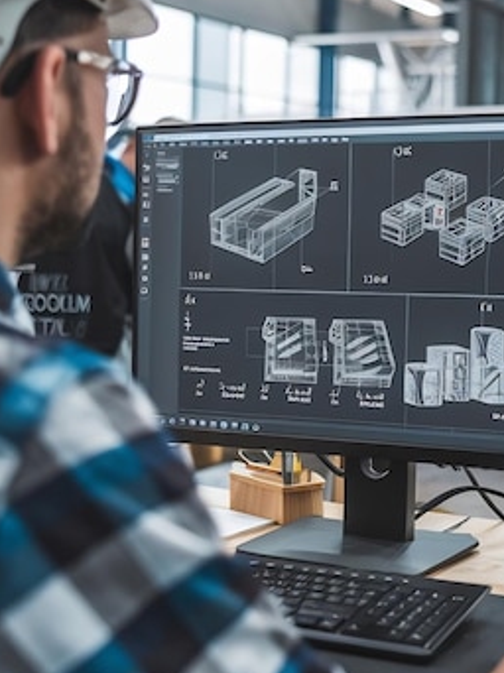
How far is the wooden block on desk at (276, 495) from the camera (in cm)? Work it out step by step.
Endpoints: (228, 493), (323, 500)
Actual size ≈ 12.2 cm
Apparent size = sqrt((323 - 228)^2 + (500 - 493)^2) = 95 px
Focal length ≈ 1240 px
Depth = focal length * actual size / apparent size = 1240 * 12.2 / 95 = 159.2 cm
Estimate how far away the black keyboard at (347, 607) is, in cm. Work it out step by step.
Endpoints: (237, 554), (488, 591)
Actual size ≈ 23.2 cm
Apparent size = sqrt((488 - 237)^2 + (591 - 554)^2) = 254 px
Depth = focal length * actual size / apparent size = 1240 * 23.2 / 254 = 113.3 cm
